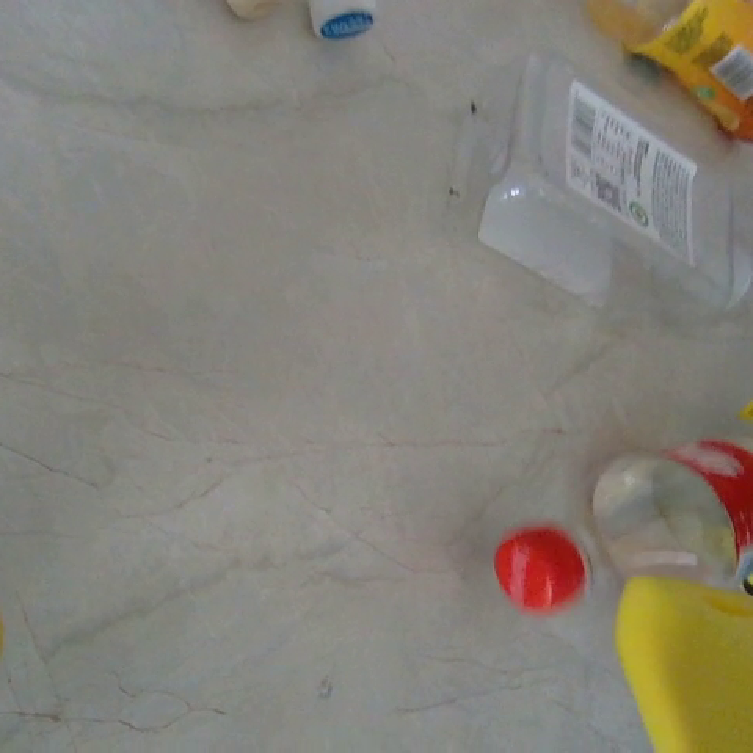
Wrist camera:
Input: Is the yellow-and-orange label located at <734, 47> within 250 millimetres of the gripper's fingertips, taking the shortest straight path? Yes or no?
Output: no
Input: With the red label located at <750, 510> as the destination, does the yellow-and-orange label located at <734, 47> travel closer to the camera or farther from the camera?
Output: closer
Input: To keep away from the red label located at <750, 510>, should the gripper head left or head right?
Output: left
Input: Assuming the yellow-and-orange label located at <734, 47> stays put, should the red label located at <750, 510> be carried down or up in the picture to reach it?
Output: up
